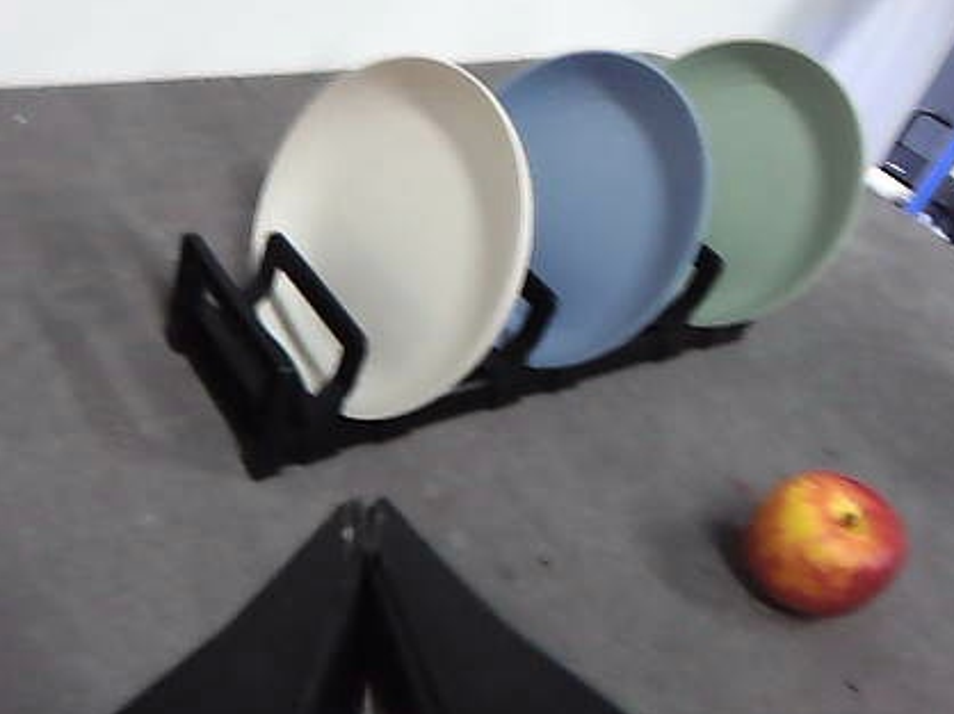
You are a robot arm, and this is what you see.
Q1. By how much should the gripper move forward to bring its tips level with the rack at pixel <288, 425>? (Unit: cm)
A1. About 38.4 cm, forward only.

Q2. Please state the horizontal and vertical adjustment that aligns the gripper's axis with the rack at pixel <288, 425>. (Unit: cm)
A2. You'd move 4.0 cm left and 17.1 cm down.

